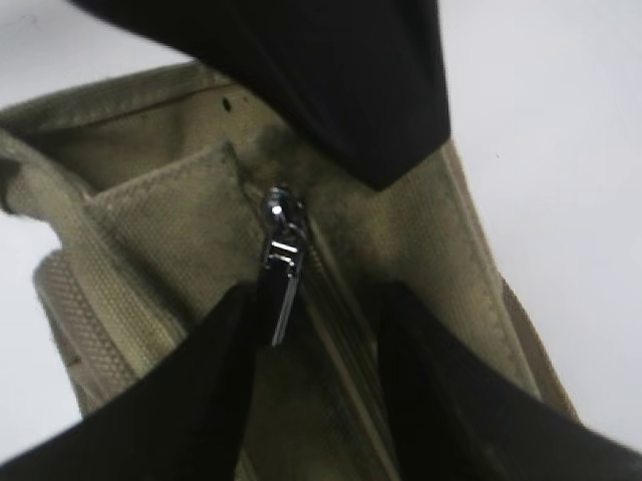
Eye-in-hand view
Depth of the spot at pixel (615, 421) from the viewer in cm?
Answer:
32.0 centimeters
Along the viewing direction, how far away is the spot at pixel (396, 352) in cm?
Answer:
10.1 centimeters
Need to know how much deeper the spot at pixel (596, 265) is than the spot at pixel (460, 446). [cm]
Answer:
27.6 centimeters
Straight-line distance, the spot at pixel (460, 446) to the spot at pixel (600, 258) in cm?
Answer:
32.7 centimeters
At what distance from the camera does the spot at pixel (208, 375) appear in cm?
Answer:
8.1 centimeters
